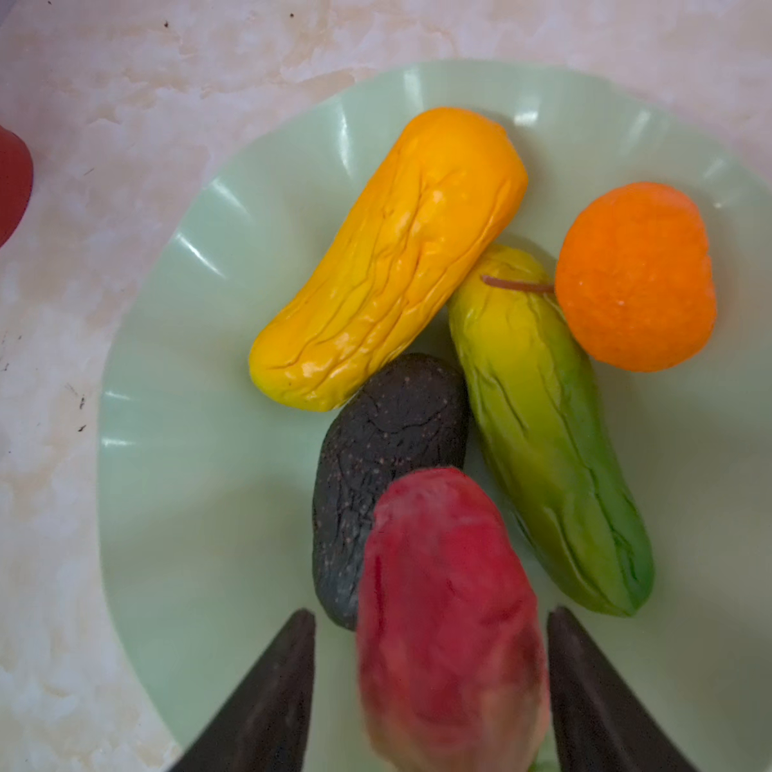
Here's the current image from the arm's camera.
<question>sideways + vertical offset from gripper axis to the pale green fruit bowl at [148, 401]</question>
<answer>left by 96 mm, up by 14 mm</answer>
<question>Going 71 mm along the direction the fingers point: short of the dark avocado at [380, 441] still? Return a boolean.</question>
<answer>false</answer>
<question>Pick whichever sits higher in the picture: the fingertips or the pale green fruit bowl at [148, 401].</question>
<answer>the pale green fruit bowl at [148, 401]</answer>
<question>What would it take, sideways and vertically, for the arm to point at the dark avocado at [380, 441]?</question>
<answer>left by 13 mm, up by 9 mm</answer>
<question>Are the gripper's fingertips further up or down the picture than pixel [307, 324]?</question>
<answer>down</answer>
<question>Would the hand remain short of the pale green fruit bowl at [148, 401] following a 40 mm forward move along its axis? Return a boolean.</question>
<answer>true</answer>
